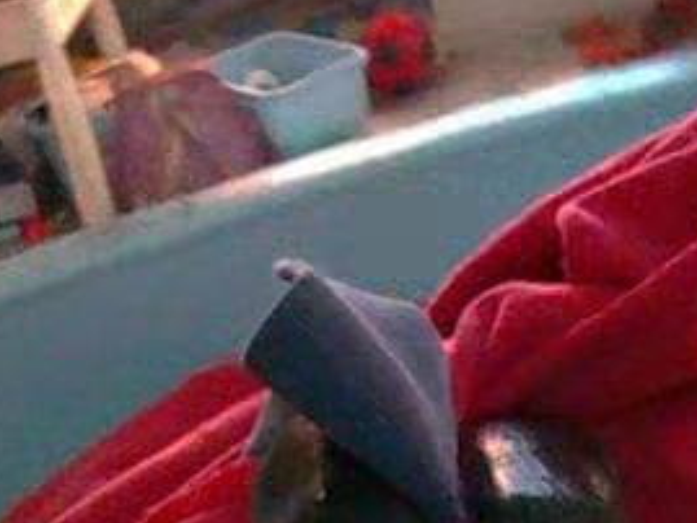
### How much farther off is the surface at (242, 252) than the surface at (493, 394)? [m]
around 0.225 m

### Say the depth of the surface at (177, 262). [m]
around 0.314 m

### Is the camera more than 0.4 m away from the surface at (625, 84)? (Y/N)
N

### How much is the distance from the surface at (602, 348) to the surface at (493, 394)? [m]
around 0.011 m

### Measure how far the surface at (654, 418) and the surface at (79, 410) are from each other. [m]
around 0.247 m

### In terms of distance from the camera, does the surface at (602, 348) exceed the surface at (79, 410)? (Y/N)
N

